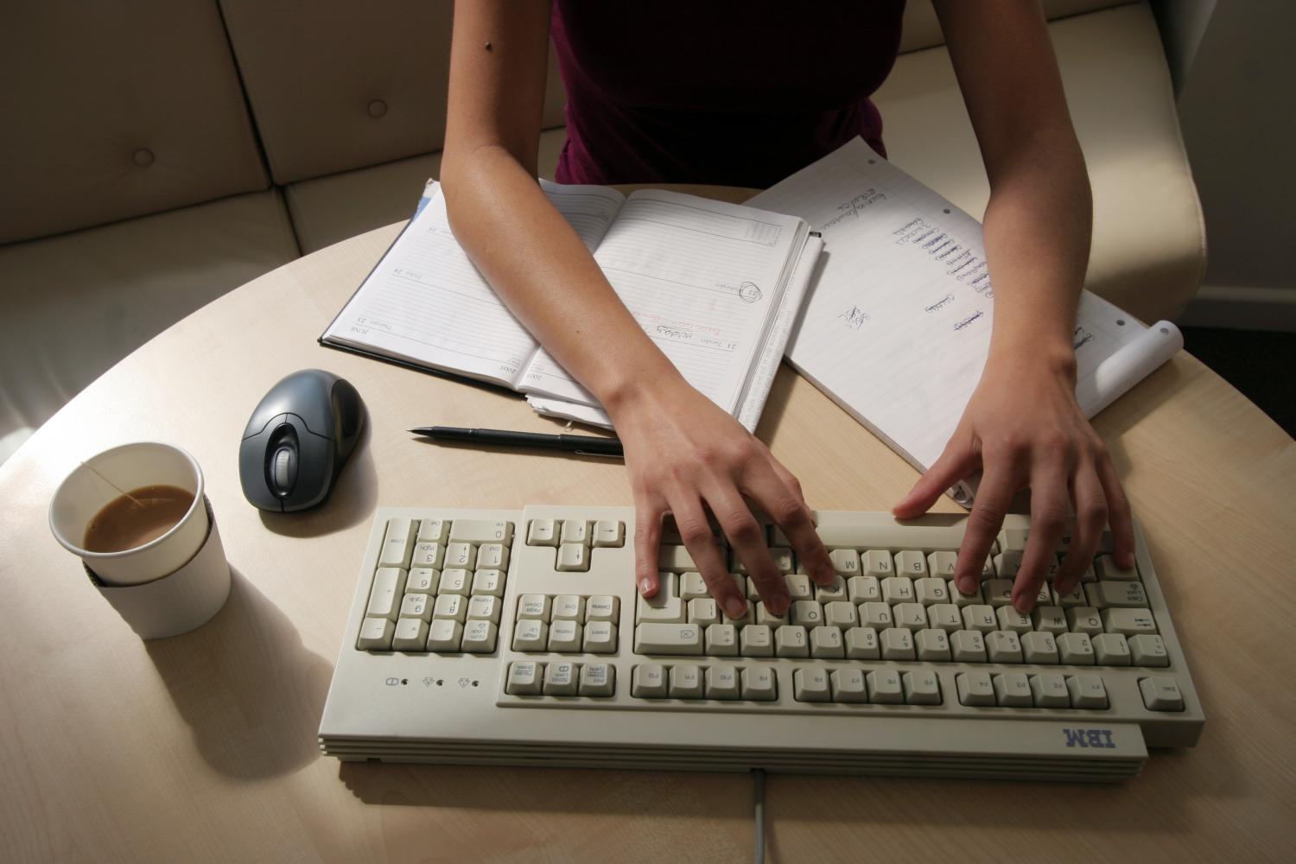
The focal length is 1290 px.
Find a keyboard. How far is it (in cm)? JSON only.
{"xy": [759, 675], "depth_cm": 65.4}
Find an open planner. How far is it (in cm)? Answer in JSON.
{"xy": [647, 263], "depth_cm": 85.8}
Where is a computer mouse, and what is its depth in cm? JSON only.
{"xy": [300, 441], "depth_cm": 75.3}
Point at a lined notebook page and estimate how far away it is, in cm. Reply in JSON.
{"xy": [922, 306], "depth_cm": 83.2}
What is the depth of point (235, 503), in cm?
76.4
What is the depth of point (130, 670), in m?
0.69
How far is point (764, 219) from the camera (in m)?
0.88
